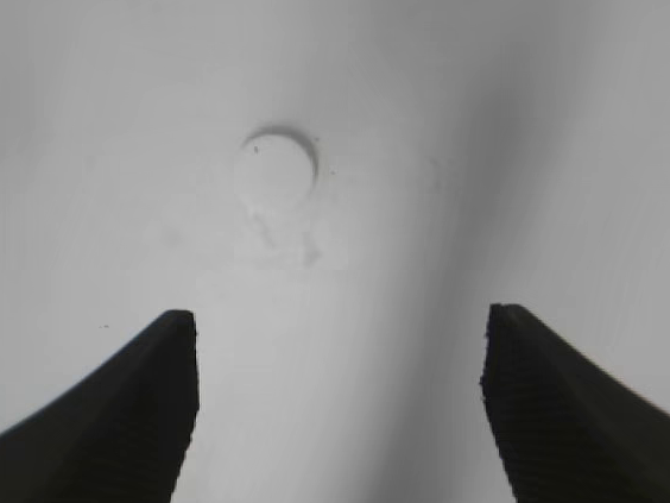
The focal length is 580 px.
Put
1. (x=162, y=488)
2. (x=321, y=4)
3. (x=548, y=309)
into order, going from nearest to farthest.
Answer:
(x=162, y=488) < (x=321, y=4) < (x=548, y=309)

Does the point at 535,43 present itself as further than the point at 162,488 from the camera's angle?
Yes

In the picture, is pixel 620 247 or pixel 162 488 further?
pixel 620 247

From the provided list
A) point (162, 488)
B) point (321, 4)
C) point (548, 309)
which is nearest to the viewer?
point (162, 488)

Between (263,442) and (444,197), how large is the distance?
0.155m

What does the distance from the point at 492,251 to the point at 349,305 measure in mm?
75

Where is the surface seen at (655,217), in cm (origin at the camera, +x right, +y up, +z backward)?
(15.5, 1.7, -27.9)

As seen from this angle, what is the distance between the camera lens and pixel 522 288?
0.288 metres

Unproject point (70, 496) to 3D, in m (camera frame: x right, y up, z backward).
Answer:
(-0.030, -0.028, -0.070)

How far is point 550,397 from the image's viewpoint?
0.091 metres

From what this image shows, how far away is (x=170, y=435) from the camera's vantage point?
105mm

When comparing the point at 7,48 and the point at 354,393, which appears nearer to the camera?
the point at 7,48

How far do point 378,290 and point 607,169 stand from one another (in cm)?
12.3

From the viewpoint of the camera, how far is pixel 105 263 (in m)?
0.282

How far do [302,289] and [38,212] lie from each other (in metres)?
0.127

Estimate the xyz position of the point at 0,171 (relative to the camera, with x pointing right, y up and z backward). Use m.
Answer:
(-0.152, 0.036, -0.271)

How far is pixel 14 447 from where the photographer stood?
0.075 m

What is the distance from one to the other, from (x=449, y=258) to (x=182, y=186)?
0.434 feet

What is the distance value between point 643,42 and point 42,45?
0.268m

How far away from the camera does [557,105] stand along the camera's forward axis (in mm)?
266

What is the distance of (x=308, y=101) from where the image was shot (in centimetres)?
26.6

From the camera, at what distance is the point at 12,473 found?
2.71 inches

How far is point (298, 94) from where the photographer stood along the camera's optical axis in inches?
10.43
